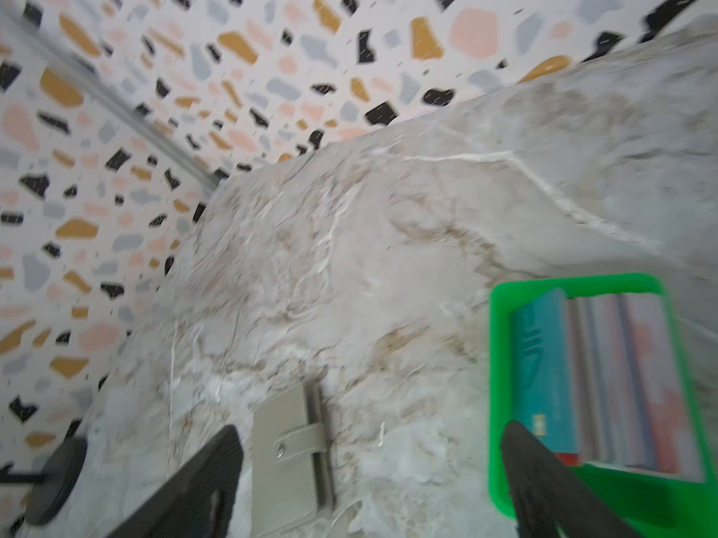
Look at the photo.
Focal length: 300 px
In its own frame, the gripper should go toward the strap by 6 centimeters to the left and 17 centimeters down.
Pointing the fingers straight at the small green tray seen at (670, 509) calls for a shift of 16 centimeters to the right and 9 centimeters down.
As shown by the wrist cam, the gripper reaches the grey-taupe card holder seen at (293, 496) in aim by moving down.
Relative to the jaws, the side-to-side position of the grey-taupe card holder is 7 centimeters to the left.
Along the gripper's pointing direction, the grey-taupe card holder lies ahead of the fingertips by 9 centimeters.
Moving straight along its axis, the tool tip reaches the level of the strap after 12 centimeters.
